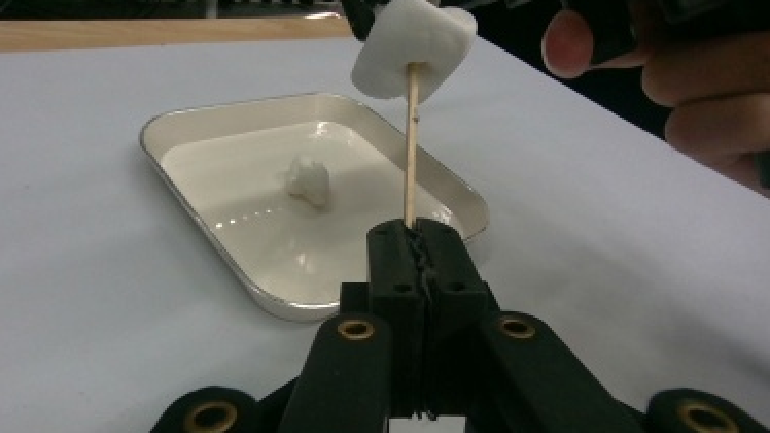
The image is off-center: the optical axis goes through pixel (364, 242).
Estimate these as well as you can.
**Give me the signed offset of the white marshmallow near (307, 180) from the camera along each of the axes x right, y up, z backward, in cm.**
(-3.0, 3.3, -24.0)

